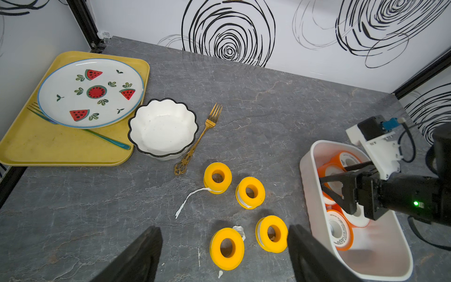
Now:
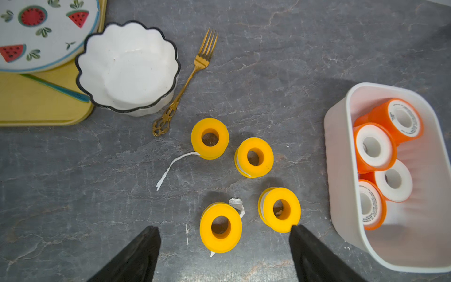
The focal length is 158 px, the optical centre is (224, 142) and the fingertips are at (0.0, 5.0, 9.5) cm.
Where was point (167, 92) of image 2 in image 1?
[189, 144]
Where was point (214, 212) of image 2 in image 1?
[222, 235]
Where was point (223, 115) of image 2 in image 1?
[226, 160]
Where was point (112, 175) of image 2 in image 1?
[141, 206]
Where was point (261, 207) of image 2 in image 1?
[258, 232]
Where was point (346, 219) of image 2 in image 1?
[322, 240]
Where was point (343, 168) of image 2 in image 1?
[315, 199]
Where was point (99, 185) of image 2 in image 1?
[130, 213]
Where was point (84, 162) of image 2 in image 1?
[120, 195]
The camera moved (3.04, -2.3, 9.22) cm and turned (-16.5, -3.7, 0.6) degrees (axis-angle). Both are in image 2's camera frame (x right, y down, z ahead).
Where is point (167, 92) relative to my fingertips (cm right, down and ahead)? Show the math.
Match in image 1: (189, 144)
Lens distortion: small
Corrected for the turn = (189, 144) rotated by (16.5, 3.7, -0.6) degrees = (198, 98)
Parallax in x = 198 − 167 = 31 px
Pixels from centre = 198 − 224 = -26 px
Depth = (focal length × move right − pixels from centre × move ahead) / parallax = (158 × 3.04 − (-26) × 9.22) / 31 = (480.32 − (-239.72)) / 31 = 720.04 / 31 = 23.2 cm
Right of the camera ≈ -8.3 cm
Down from the camera ≈ -6.8 cm
From the fingertips = (right, down, depth) − fingertips = (-8.3, -6.8, 23.2) − (0.0, 5.0, 9.5) = (-8.3, -11.8, 13.7) cm
Between the fingers? no
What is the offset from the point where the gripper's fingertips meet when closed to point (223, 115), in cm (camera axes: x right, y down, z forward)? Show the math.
Match in image 1: (226, 160)
Lens distortion: small
Corrected for the turn = (226, 160) rotated by (16.5, 3.7, -0.6) degrees = (236, 114)
Parallax in x = 236 − 223 = 13 px
Pixels from centre = 236 − 224 = 12 px
Depth = (focal length × move right − pixels from centre × move ahead) / parallax = (158 × 3.04 − 12 × 9.22) / 13 = (480.32 − 110.64) / 13 = 369.68 / 13 = 28.4 cm
Right of the camera ≈ -0.1 cm
Down from the camera ≈ -4.5 cm
From the fingertips = (right, down, depth) − fingertips = (-0.1, -4.5, 28.4) − (0.0, 5.0, 9.5) = (-0.1, -9.5, 18.9) cm
Between the fingers? no
